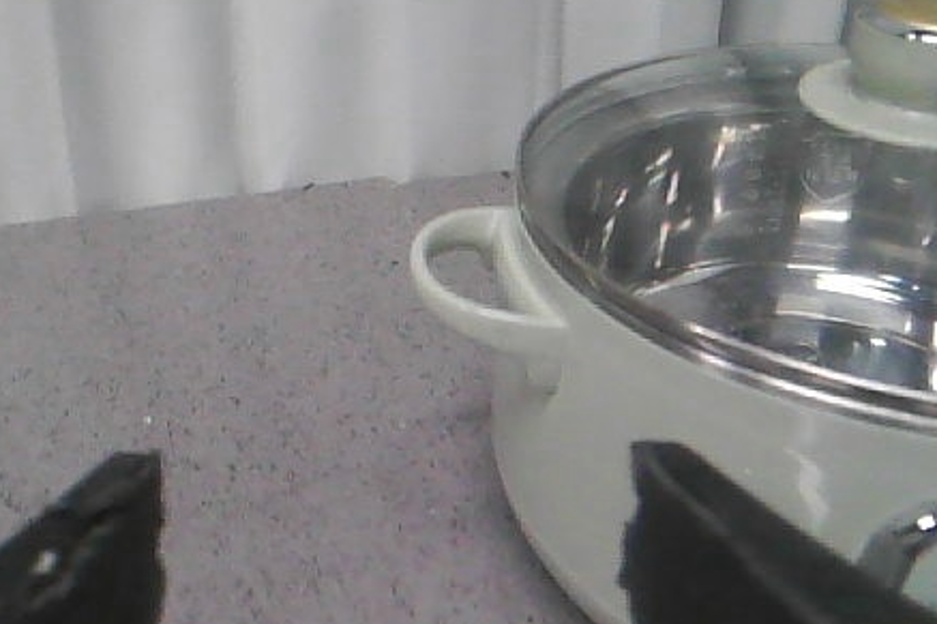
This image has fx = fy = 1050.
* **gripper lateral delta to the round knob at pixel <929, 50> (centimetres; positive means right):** 15
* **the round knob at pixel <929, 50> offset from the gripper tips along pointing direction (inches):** 8
